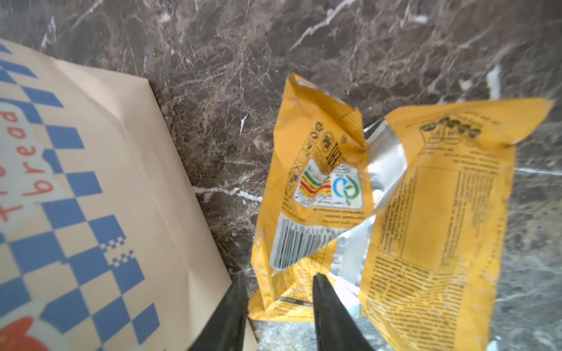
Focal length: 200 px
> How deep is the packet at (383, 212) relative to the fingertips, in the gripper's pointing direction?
About 24 millimetres
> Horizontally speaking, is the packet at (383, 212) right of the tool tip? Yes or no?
Yes
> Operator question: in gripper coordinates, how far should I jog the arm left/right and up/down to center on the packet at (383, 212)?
55 millimetres right; 23 millimetres up
